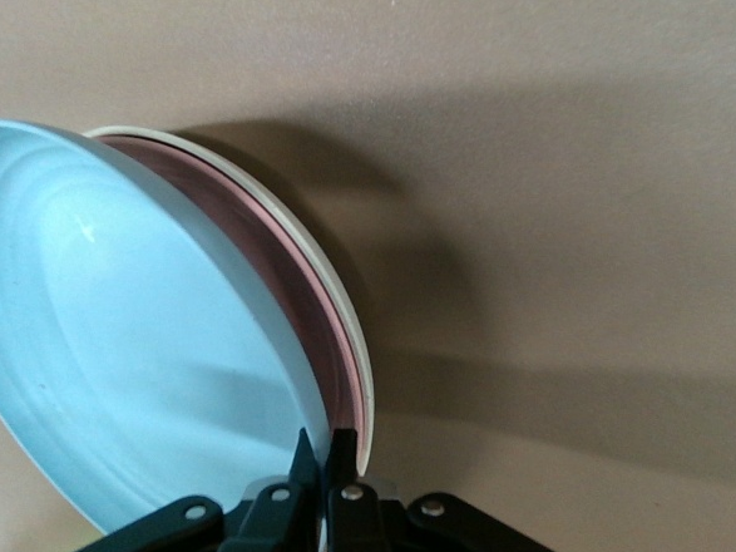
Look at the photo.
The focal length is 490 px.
<question>How far is the pink plate located at x=299, y=301 from me, looking through this camera? (in cm)</question>
<answer>15.6 centimetres</answer>
<question>Depth reading at pixel x=399, y=428? (in cm)</question>
<answer>21.2 centimetres</answer>
<question>Where along the depth axis is pixel x=217, y=453, counting from the camera? (in cm)</question>
<answer>19.7 centimetres</answer>
<question>Who's closer to the camera, the beige plate located at x=350, y=318 or the blue plate located at x=120, y=338?</question>
<answer>the beige plate</answer>
